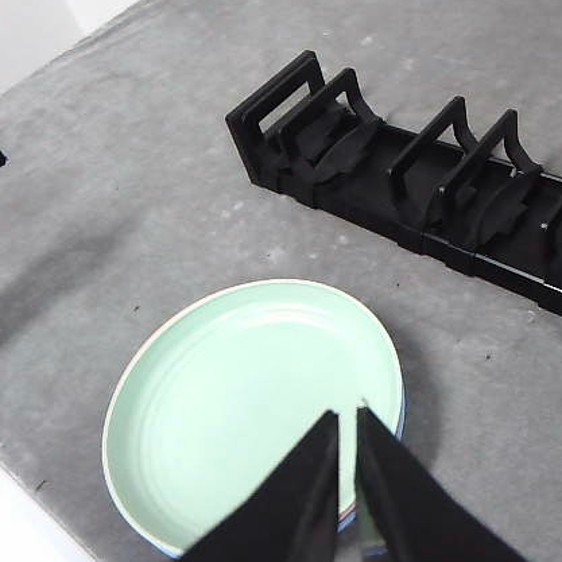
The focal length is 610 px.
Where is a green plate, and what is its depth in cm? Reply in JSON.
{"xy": [219, 394], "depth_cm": 43.6}
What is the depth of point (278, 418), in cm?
41.7
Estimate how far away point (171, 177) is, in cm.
64.1
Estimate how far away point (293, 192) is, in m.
0.57
